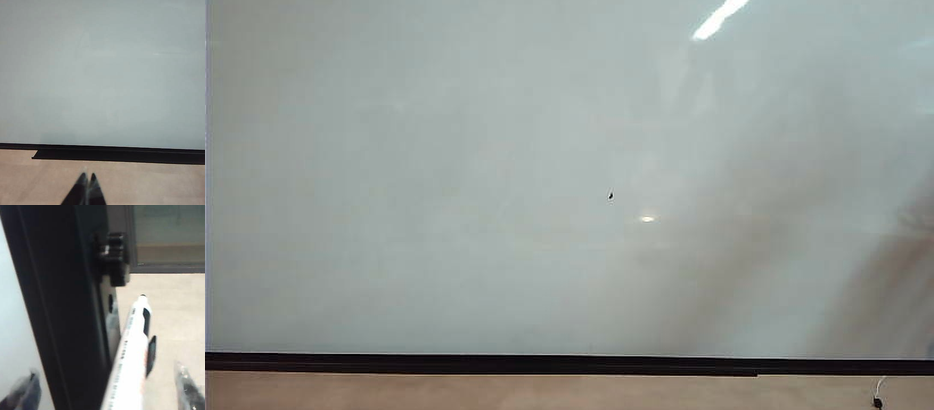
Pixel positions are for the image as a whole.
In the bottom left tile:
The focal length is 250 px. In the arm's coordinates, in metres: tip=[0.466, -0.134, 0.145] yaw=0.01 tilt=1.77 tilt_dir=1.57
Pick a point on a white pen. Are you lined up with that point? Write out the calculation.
White pen: pixel (131, 358)
Going straight down, the gripper lands at: (108, 384)
Error right in the image: about 0.009 m
Error up in the image: about 0.014 m
Image right, in the arm's axes = (cos(yaw), sin(yaw)) = (cos(0.01), sin(0.01)) = (1.000, 0.010)
Image up, in the arm's axes = (-sin(yaw), cos(yaw)) = (-0.010, 1.000)
Move = error right * image right + error up * image up = 0.009 * (1.000, 0.010) + 0.014 * (-0.010, 1.000) = (0.009, 0.014) m
Goal = tip + move = (0.466, -0.134) + (0.009, 0.014) = (0.475, -0.120) m
Length of the move = sqrt(0.009^2 + 0.014^2) = 0.017 m
Lined up (within 0.02 m)? 0.017 < 0.02, so yes
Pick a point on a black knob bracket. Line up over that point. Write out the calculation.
Black knob bracket: pixel (114, 258)
Going straight down, the gripper lands at: (108, 384)
Error right in the image: about 0.005 m
Error up in the image: about 0.015 m
Image right, in the arm's axes = (cos(yaw), sin(yaw)) = (cos(0.01), sin(0.01)) = (1.000, 0.010)
Image up, in the arm's axes = (-sin(yaw), cos(yaw)) = (-0.010, 1.000)
Move = error right * image right + error up * image up = 0.005 * (1.000, 0.010) + 0.015 * (-0.010, 1.000) = (0.005, 0.015) m
Goal = tip + move = (0.466, -0.134) + (0.005, 0.015) = (0.471, -0.119) m
Length of the move = sqrt(0.005^2 + 0.015^2) = 0.016 m
Lined up before moving (within 0.02 m)? 0.016 < 0.02, so yes
